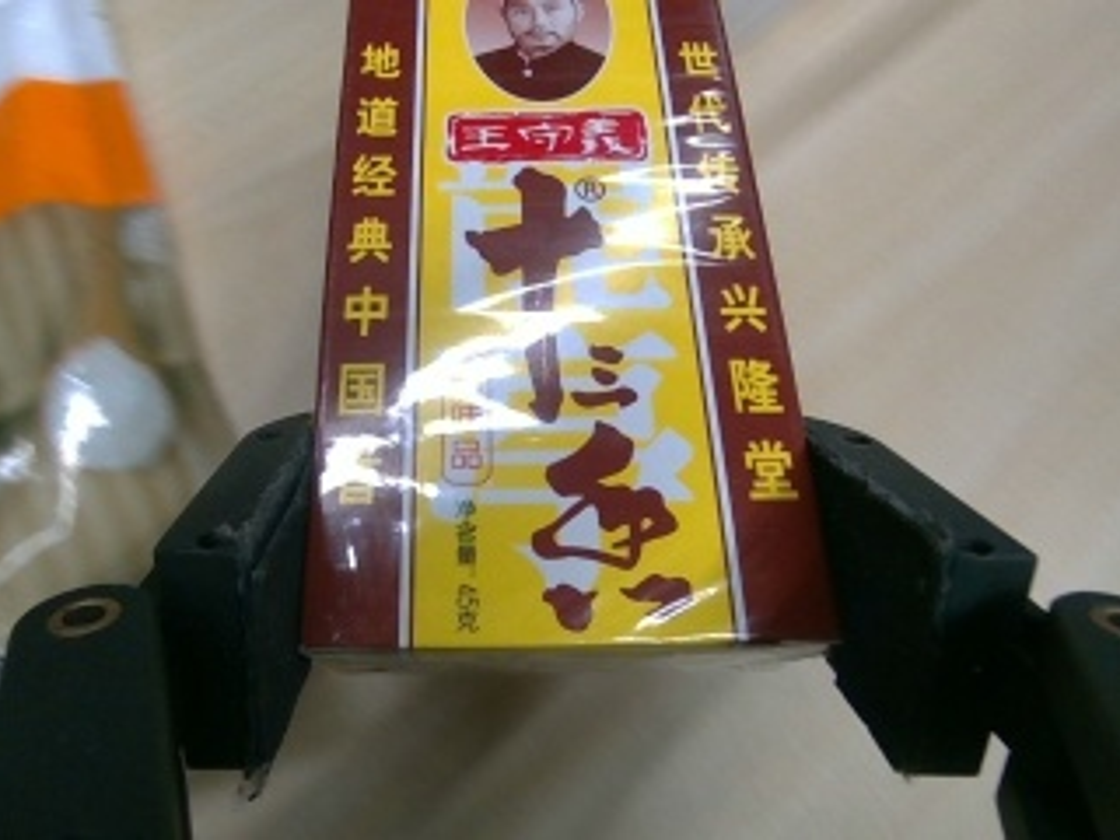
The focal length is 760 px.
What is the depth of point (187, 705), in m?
0.069
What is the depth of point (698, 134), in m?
0.097
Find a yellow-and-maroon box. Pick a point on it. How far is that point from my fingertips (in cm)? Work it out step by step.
Where the fingertips would meet: pixel (551, 471), depth ≈ 11.4 cm
Yellow-and-maroon box: pixel (565, 498), depth ≈ 7.7 cm
Ahead = object depth − fingertip depth = 7.7 − 11.4 = -3.7 cm
Right of the fingertips ≈ -0.2 cm
Down from the fingertips ≈ 0.0 cm
Distance = √(ahead² + right² + down²) = √((-3.7)² + (-0.2)² + 0.0²) = 3.7 cm
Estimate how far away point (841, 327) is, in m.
0.170
